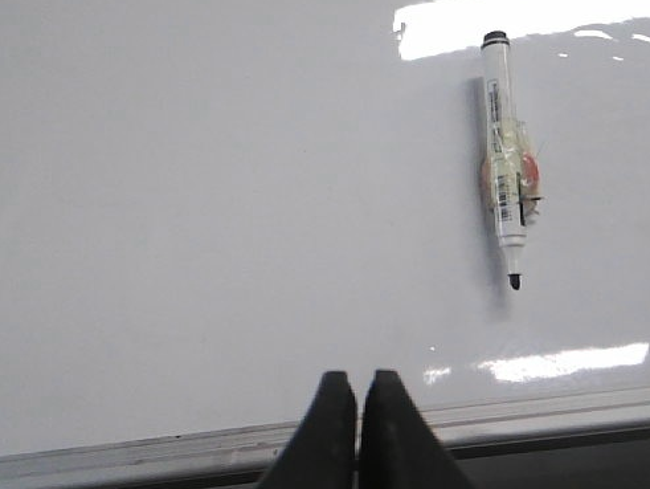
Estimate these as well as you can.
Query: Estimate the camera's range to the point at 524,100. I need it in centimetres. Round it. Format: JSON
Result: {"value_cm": 36}
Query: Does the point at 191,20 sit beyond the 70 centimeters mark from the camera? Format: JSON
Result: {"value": false}
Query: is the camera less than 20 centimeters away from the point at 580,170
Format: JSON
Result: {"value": false}
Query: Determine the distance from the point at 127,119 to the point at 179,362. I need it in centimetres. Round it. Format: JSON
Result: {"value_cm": 14}
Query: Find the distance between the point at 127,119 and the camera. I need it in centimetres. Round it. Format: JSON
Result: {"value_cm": 37}
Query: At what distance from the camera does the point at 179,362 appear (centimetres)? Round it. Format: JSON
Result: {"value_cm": 34}
